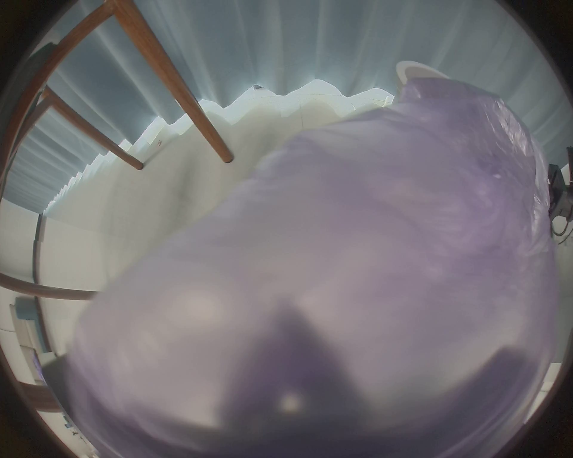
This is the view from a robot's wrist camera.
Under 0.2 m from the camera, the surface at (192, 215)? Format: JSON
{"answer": false}
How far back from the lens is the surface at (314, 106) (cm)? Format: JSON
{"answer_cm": 36.9}
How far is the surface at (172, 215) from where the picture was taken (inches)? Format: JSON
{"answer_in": 12.9}
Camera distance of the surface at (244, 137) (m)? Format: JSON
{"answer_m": 0.358}
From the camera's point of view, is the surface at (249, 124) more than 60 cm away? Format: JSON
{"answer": false}
